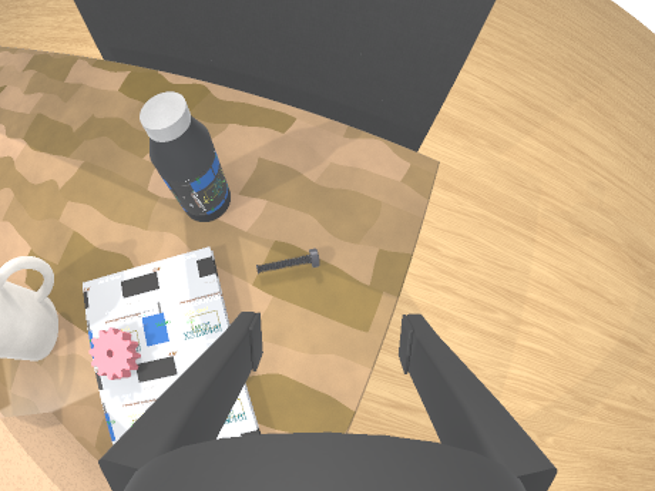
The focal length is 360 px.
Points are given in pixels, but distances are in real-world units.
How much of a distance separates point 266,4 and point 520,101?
1.589 metres

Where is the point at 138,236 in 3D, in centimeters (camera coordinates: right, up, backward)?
(-16.9, 0.8, -28.7)

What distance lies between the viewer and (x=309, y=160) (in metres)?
0.324

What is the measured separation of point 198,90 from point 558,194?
1605mm

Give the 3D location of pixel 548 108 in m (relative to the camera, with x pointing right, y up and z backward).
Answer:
(1.206, 0.742, -1.574)

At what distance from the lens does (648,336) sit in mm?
1211

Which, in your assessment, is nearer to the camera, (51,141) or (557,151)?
(51,141)

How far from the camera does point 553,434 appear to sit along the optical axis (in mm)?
1054

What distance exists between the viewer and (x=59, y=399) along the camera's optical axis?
0.233m

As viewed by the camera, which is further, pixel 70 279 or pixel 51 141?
pixel 51 141

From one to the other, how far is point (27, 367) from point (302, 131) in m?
0.358

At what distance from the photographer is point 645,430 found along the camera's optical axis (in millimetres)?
1059

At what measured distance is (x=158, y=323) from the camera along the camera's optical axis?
0.837 ft

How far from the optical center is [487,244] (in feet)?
4.194

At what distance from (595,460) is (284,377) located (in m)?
1.630

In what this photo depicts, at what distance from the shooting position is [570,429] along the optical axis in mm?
1062
